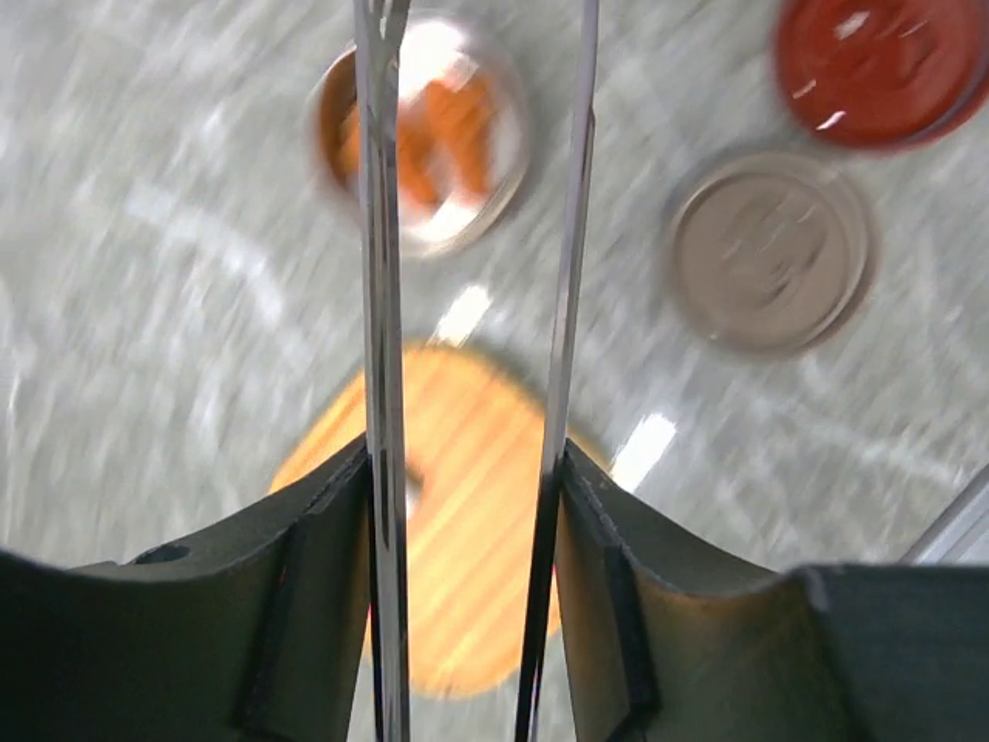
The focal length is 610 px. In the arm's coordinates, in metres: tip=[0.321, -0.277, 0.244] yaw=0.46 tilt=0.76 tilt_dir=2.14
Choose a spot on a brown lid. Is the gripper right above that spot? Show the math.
Brown lid: pixel (774, 231)
Going straight down, the gripper lands at: (525, 356)
Gap right in the picture ≈ 0.142 m
Gap up in the picture ≈ 0.076 m
Picture right, in the arm's axes = (cos(yaw), sin(yaw)) = (cos(0.46), sin(0.46)) = (0.896, 0.444)
Picture up, in the arm's axes = (-sin(yaw), cos(yaw)) = (-0.444, 0.896)
Move = gap right × picture right + gap up × picture up = 0.142 × (0.896, 0.444) + 0.076 × (-0.444, 0.896) = (0.093, 0.131) m
Goal = tip + move = (0.321, -0.277) + (0.093, 0.131) = (0.414, -0.146) m
Length of the move = √(0.093² + 0.131²) = 0.161 m
Lined up (within 0.02 m)? 0.161 ≥ 0.02, so no
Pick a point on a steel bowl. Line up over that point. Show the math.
Steel bowl: pixel (441, 42)
Going straight down, the gripper lands at: (525, 356)
Gap right in the picture ≈ -0.049 m
Gap up in the picture ≈ 0.179 m
Picture right, in the arm's axes = (cos(yaw), sin(yaw)) = (cos(0.46), sin(0.46)) = (0.896, 0.444)
Picture up, in the arm's axes = (-sin(yaw), cos(yaw)) = (-0.444, 0.896)
Move = gap right × picture right + gap up × picture up = -0.049 × (0.896, 0.444) + 0.179 × (-0.444, 0.896) = (-0.123, 0.139) m
Goal = tip + move = (0.321, -0.277) + (-0.123, 0.139) = (0.198, -0.138) m
Length of the move = √((-0.123)² + 0.139²) = 0.186 m
Lined up before the move (within 0.02 m)? 0.186 ≥ 0.02, so no
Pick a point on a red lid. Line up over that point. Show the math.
Red lid: pixel (876, 73)
Going straight down, the gripper lands at: (525, 356)
Gap right in the picture ≈ 0.188 m
Gap up in the picture ≈ 0.158 m
Picture right, in the arm's axes = (cos(yaw), sin(yaw)) = (cos(0.46), sin(0.46)) = (0.896, 0.444)
Picture up, in the arm's axes = (-sin(yaw), cos(yaw)) = (-0.444, 0.896)
Move = gap right × picture right + gap up × picture up = 0.188 × (0.896, 0.444) + 0.158 × (-0.444, 0.896) = (0.098, 0.225) m
Goal = tip + move = (0.321, -0.277) + (0.098, 0.225) = (0.419, -0.052) m
Length of the move = √(0.098² + 0.225²) = 0.245 m
Lined up before the move (within 0.02 m)? 0.245 ≥ 0.02, so no
